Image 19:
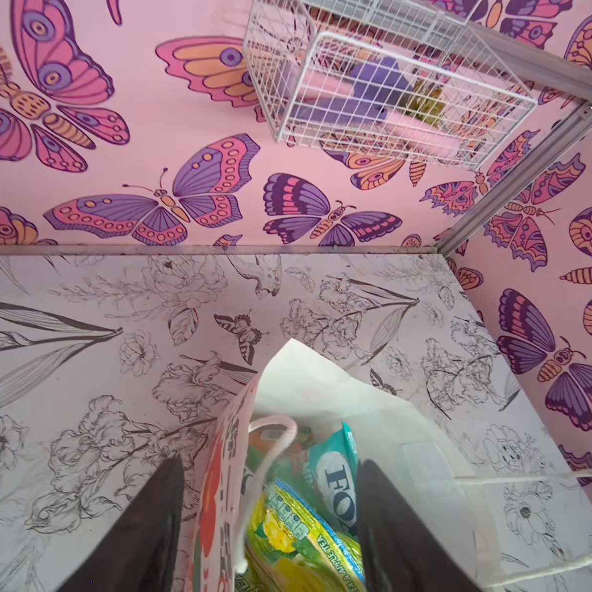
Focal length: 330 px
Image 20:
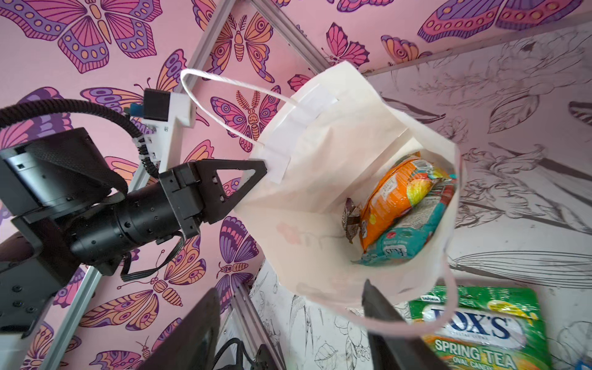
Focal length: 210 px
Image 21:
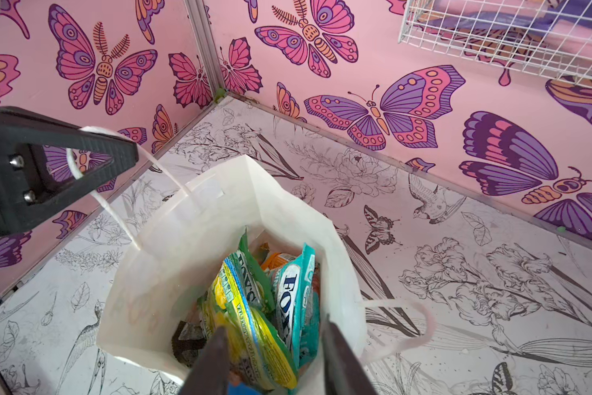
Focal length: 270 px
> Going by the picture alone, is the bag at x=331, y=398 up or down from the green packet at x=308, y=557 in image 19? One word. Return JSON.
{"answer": "up"}
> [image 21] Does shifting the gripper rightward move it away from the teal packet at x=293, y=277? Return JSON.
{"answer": false}
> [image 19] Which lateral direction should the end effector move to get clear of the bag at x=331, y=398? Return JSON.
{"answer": "left"}
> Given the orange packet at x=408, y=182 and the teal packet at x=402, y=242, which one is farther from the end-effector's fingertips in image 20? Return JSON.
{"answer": "orange packet"}
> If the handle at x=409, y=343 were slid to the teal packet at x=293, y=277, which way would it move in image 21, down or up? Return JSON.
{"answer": "up"}
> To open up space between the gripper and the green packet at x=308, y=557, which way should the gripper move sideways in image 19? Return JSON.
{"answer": "left"}
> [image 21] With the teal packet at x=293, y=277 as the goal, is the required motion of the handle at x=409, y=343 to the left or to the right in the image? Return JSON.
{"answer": "left"}
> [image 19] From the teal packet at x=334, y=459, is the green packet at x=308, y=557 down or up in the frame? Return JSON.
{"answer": "down"}
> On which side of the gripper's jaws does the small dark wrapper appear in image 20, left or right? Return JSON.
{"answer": "right"}
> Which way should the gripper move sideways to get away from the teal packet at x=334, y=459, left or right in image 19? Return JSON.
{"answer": "left"}
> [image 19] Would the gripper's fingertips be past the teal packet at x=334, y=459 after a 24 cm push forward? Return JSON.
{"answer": true}
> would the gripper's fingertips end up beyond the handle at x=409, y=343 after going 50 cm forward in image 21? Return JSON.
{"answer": true}
